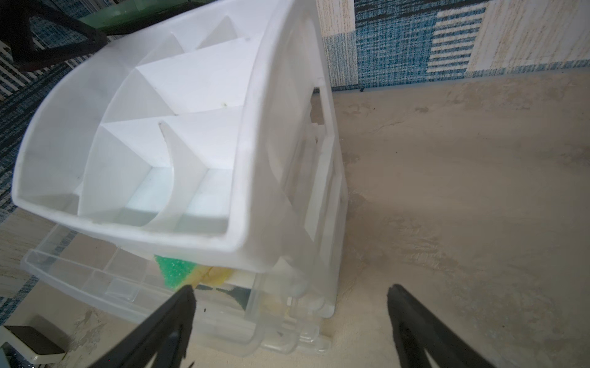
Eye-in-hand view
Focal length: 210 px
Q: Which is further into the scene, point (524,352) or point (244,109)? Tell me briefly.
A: Farther: point (524,352)
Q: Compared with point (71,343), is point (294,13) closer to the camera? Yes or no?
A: Yes.
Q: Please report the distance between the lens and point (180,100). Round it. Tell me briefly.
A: The depth is 8 inches.
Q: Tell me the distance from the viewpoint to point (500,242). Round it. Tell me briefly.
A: Looks like 10 inches.
